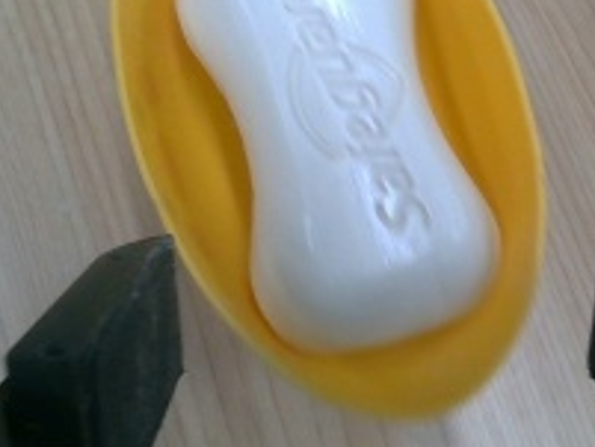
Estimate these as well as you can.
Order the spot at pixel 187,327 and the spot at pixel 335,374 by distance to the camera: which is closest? The spot at pixel 335,374 is closer.
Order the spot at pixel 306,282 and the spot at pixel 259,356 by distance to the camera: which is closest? The spot at pixel 306,282 is closer.
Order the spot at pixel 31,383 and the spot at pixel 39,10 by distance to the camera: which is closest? The spot at pixel 31,383 is closer.
